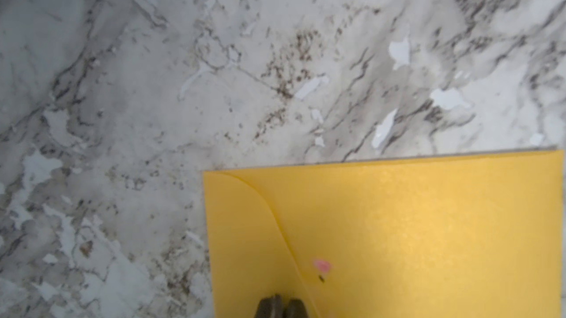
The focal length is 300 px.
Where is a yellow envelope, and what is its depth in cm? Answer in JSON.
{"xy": [422, 262], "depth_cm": 8.8}
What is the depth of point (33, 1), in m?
0.09
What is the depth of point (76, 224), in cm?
9.6
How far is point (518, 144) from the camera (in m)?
0.09
